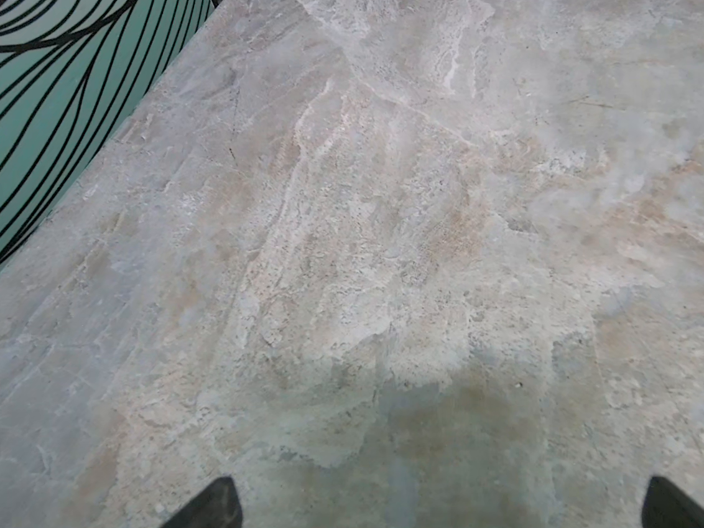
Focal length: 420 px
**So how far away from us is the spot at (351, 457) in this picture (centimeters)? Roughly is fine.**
16 centimeters

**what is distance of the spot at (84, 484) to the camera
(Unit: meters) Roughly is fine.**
0.18 meters

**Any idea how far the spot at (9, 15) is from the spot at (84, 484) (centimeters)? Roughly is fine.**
26 centimeters

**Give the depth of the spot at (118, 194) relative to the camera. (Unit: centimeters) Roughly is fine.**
27 centimeters

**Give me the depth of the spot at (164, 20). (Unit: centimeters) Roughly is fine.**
39 centimeters

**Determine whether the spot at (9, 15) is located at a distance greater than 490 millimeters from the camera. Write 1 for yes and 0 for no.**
0

